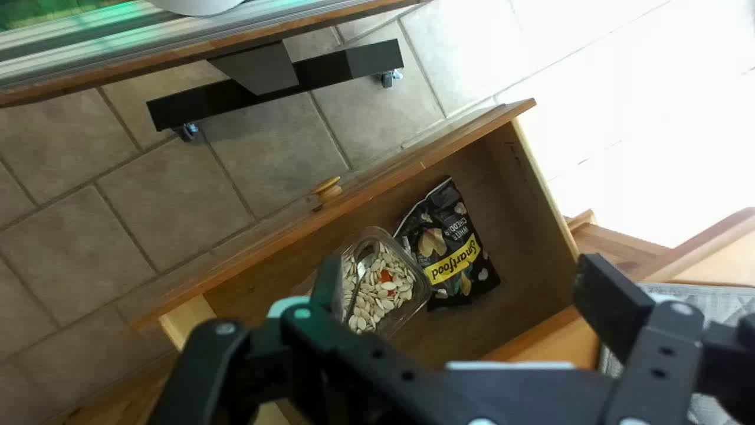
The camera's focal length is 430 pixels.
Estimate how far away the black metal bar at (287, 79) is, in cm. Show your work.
Physical span ~ 62.4 cm
Edge pixels: (152, 116), (399, 50)
Span in the image = sqrt((399 - 152)**2 + (116 - 50)**2) = 256 px
Distance from the camera = focal length * physical span / span in the image = 430 * 62.4 / 256 = 104.8 cm
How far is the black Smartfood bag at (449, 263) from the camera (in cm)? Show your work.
Physical span ~ 15.8 cm
Edge pixels: (420, 201), (468, 302)
Span in the image = sqrt((468 - 420)**2 + (302 - 201)**2) = 112 px
Distance from the camera = focal length * physical span / span in the image = 430 * 15.8 / 112 = 60.7 cm
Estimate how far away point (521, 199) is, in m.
0.609
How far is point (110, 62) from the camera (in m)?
0.411
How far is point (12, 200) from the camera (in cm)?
117.6
